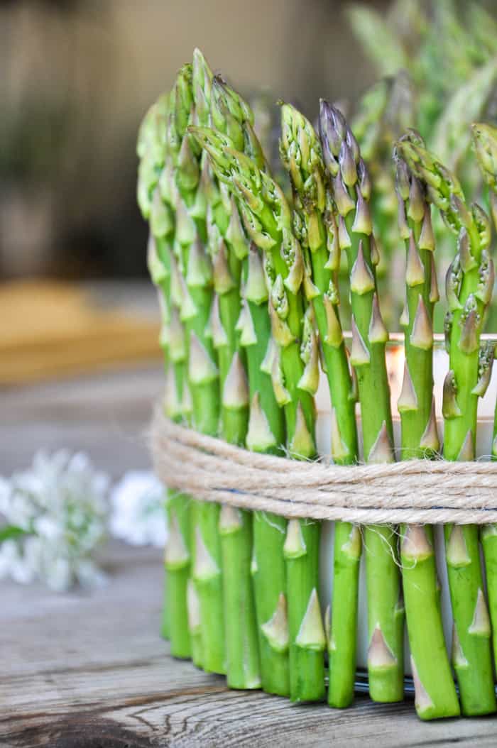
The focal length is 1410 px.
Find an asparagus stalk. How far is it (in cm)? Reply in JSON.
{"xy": [261, 414], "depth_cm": 37.6}
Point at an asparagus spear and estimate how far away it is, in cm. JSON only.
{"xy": [200, 345], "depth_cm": 39.4}
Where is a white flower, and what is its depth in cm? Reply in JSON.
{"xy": [139, 509], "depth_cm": 54.0}
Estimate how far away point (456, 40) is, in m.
0.54
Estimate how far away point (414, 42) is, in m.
0.58
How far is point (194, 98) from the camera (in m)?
0.38
